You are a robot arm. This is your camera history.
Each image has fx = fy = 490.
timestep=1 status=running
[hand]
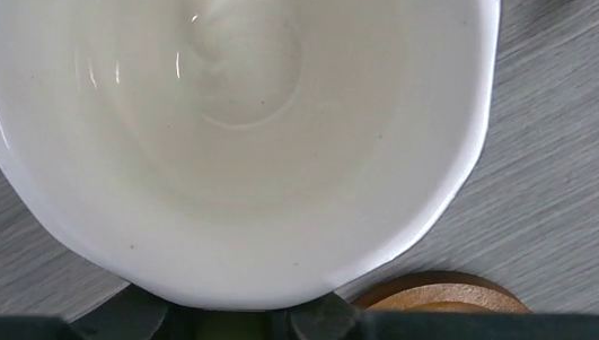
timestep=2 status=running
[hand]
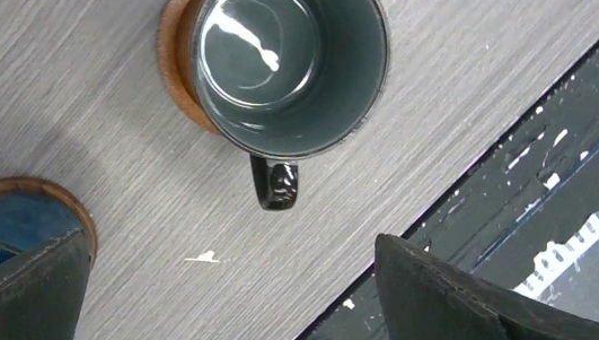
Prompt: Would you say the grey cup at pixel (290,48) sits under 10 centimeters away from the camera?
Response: Nope.

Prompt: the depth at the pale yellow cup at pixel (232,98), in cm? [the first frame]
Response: 15.4 centimeters.

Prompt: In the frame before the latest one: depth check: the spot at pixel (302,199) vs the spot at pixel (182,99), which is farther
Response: The spot at pixel (182,99).

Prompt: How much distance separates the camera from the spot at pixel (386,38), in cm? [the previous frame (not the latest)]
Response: 9.8 centimeters.

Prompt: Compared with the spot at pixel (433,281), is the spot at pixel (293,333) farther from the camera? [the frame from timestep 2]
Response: Yep.

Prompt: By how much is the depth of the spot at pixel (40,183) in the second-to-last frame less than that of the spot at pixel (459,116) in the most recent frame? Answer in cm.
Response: 27.6 centimeters.

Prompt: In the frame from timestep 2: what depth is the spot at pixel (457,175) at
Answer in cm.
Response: 36.9 centimeters.

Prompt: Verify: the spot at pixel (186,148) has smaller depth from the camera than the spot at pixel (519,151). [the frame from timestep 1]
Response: Yep.

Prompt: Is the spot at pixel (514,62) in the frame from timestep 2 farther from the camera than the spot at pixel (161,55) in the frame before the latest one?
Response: Yep.

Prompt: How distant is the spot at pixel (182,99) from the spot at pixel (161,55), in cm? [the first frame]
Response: 1.6 centimeters.

